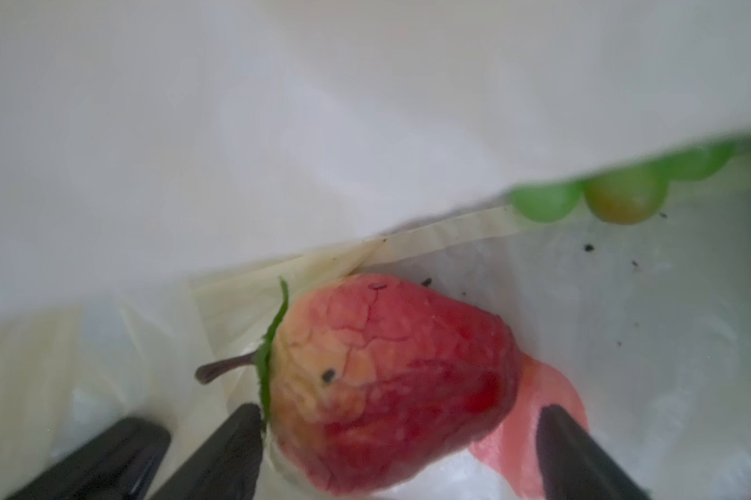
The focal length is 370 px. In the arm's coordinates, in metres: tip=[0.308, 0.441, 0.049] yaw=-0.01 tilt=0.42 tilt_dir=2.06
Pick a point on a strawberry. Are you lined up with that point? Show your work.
Strawberry: pixel (391, 375)
Going straight down, the gripper lands at: (406, 425)
Offset right in the image ~ -0.002 m
Offset up in the image ~ 0.017 m
Image right, in the arm's axes = (cos(yaw), sin(yaw)) = (cos(-0.01), sin(-0.01)) = (1.000, -0.010)
Image up, in the arm's axes = (-sin(yaw), cos(yaw)) = (0.010, 1.000)
Move = offset right * image right + offset up * image up = -0.002 * (1.000, -0.010) + 0.017 * (0.010, 1.000) = (-0.002, 0.017) m
New position = tip + move = (0.308, 0.441) + (-0.002, 0.017) = (0.306, 0.458) m
Distance to move = sqrt((-0.002)**2 + 0.017**2) = 0.017 m
Lined up (within 0.02 m)? 0.017 < 0.02, so yes
